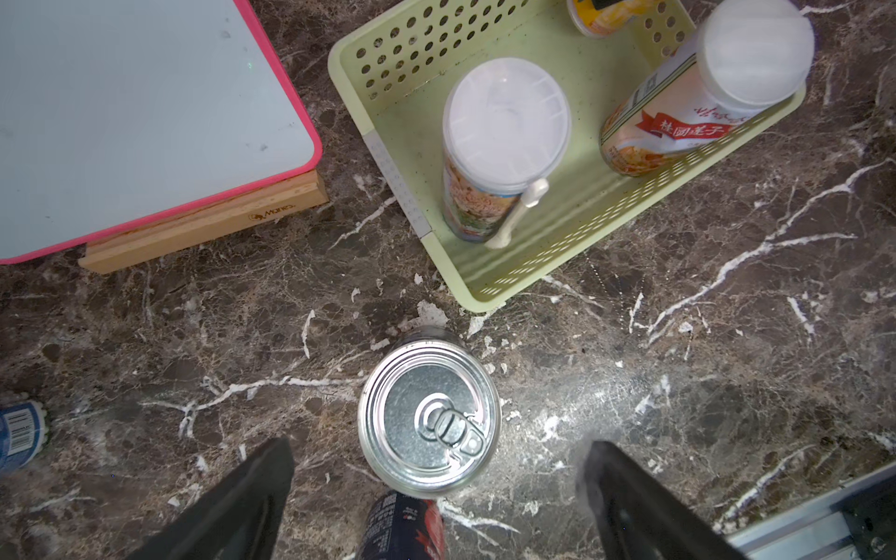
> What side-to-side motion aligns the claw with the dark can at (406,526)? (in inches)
Left 1.0 in
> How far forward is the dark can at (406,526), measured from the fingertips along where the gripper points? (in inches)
2.8 in
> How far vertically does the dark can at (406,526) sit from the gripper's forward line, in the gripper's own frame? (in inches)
Down 7.0 in
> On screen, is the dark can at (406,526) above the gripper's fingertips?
No
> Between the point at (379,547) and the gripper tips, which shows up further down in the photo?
The point at (379,547)
